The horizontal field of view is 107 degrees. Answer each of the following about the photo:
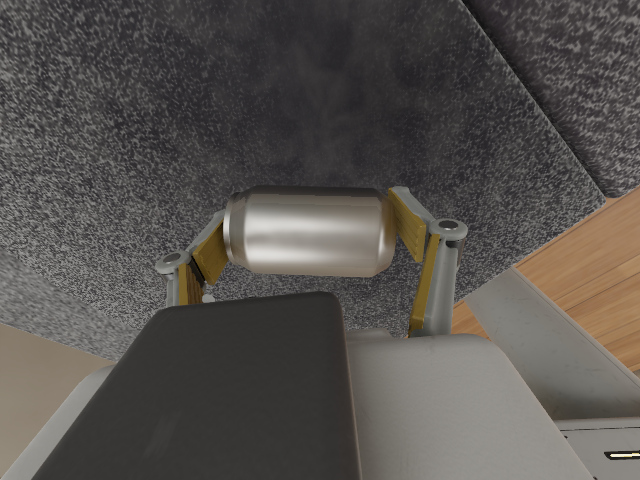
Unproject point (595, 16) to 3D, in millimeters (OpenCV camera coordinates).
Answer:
(266, -216, 227)

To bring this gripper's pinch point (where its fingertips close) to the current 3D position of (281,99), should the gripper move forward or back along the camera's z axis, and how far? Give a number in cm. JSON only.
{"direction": "forward", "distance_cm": 9.8}

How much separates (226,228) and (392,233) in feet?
0.35

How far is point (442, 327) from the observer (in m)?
0.08

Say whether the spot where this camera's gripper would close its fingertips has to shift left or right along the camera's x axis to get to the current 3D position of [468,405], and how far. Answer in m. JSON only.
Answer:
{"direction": "right", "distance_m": 0.031}

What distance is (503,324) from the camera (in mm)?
558

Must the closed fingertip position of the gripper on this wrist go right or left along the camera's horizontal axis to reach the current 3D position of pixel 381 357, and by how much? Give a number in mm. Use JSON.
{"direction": "right", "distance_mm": 19}

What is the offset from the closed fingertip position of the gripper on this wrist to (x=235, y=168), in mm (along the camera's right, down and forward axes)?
(-106, -79, 140)

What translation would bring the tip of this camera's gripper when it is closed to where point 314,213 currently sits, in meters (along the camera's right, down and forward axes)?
(0.003, -0.001, -0.026)

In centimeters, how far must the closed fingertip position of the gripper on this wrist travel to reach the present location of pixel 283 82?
18.6

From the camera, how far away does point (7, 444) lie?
829 millimetres

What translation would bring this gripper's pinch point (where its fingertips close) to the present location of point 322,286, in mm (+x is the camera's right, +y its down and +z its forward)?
(11, 98, 247)

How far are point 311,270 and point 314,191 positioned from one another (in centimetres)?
5.3

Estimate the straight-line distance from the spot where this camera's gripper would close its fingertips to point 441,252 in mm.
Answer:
94

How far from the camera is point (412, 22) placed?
0.769 feet

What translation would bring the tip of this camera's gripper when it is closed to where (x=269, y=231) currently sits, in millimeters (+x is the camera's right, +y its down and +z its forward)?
(-25, 10, -27)

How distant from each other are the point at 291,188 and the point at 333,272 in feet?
0.21

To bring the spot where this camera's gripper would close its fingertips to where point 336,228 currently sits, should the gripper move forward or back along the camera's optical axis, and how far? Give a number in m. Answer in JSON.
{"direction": "back", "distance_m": 0.028}

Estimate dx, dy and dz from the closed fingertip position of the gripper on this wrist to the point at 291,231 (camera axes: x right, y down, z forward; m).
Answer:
(-0.011, 0.010, -0.027)

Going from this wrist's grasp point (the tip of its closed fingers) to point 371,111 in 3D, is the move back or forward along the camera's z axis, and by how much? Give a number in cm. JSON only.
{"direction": "forward", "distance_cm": 10.3}
